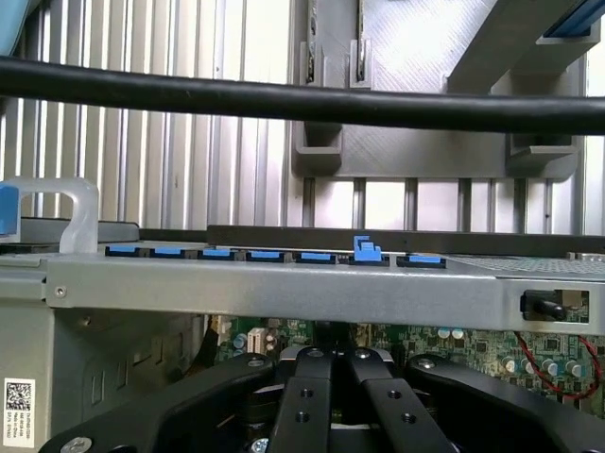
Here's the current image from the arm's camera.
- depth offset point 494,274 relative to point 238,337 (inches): -6.1
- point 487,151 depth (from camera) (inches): 10.8
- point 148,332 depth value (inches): 8.1
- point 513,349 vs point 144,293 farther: point 513,349
